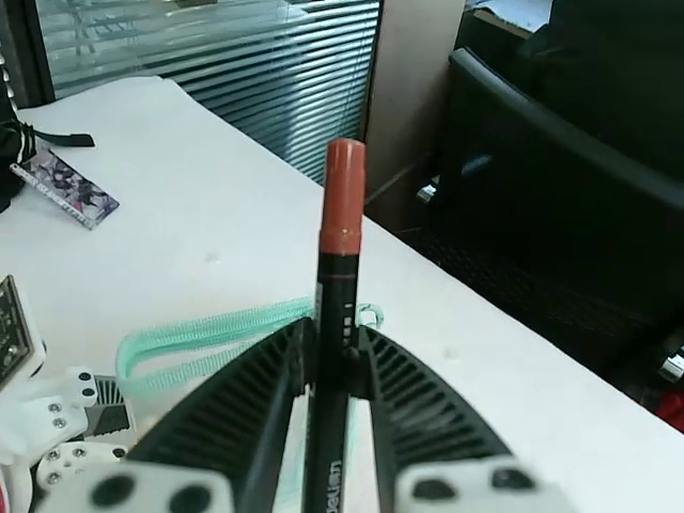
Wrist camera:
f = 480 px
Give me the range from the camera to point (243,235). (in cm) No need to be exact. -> Point (243,235) sits about 58 cm away.
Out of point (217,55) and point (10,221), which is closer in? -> That's point (10,221).
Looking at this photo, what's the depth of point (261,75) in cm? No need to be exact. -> It's roughly 105 cm from the lens.
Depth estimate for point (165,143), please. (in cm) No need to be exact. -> Roughly 67 cm.
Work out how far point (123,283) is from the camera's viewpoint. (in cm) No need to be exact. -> About 49 cm from the camera.
